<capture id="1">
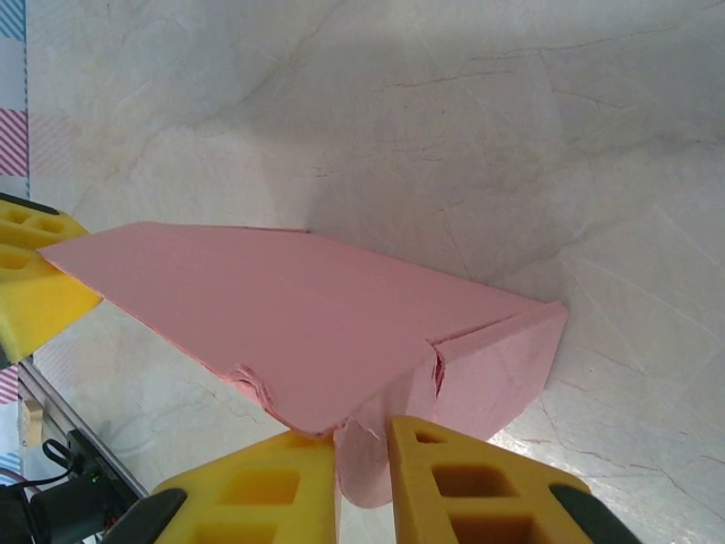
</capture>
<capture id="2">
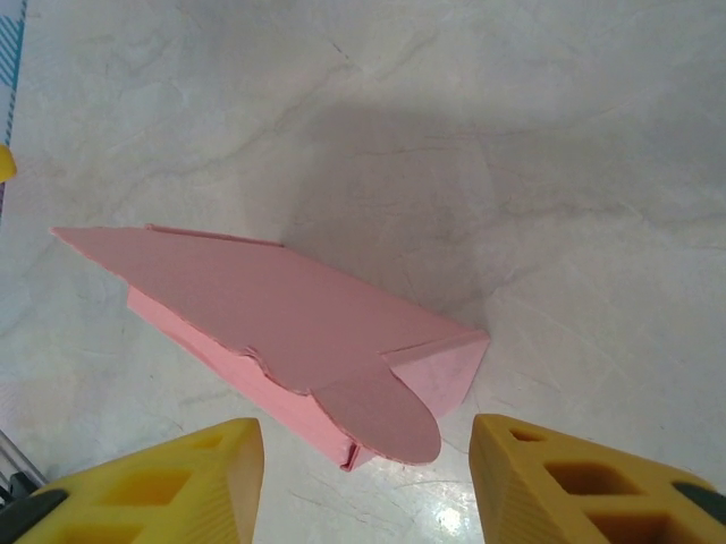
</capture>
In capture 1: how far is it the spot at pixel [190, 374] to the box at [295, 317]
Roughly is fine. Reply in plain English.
The box at [295, 317] lies at a distance from the spot at pixel [190, 374] of about 29 centimeters.
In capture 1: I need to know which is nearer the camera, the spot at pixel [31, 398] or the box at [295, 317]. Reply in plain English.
Checking the spot at pixel [31, 398] against the box at [295, 317], the one with less depth is the box at [295, 317].
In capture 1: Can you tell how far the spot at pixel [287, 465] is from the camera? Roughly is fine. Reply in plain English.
From the lens, the spot at pixel [287, 465] is about 7 centimeters away.
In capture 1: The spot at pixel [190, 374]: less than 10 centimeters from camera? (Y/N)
N
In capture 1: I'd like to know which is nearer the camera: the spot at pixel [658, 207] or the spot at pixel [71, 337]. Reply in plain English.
The spot at pixel [658, 207] and the spot at pixel [71, 337] differ in depth, and the closer of them is the spot at pixel [658, 207].
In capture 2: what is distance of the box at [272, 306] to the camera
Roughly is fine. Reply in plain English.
From the lens, the box at [272, 306] is about 17 centimeters away.
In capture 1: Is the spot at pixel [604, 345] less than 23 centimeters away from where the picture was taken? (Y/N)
Y
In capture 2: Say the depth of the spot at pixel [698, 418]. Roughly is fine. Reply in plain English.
The distance between the camera and the spot at pixel [698, 418] comes out to 18 centimeters.
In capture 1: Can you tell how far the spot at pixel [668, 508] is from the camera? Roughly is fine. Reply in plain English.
Looking through the camera, the spot at pixel [668, 508] is about 17 centimeters away.
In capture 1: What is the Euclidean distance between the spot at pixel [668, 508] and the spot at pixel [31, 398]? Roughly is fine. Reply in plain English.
A straight line from the spot at pixel [668, 508] to the spot at pixel [31, 398] would be 77 centimeters long.
